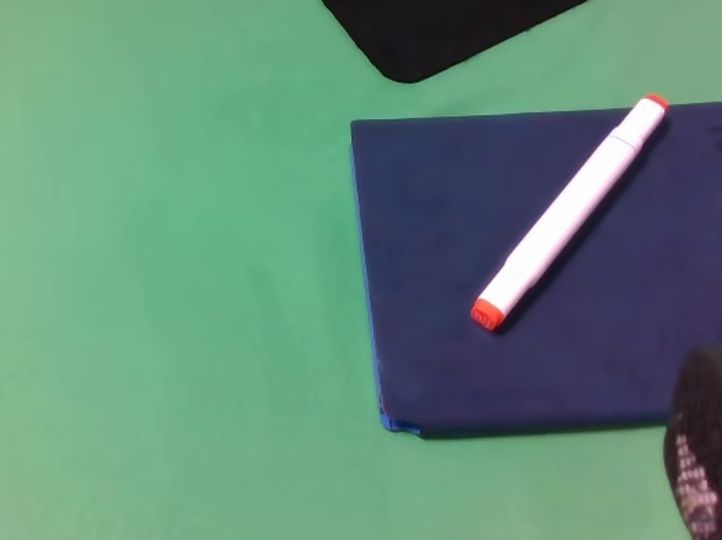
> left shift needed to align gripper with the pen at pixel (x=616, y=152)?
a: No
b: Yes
a
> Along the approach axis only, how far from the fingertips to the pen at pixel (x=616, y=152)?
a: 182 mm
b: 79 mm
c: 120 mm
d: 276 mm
d
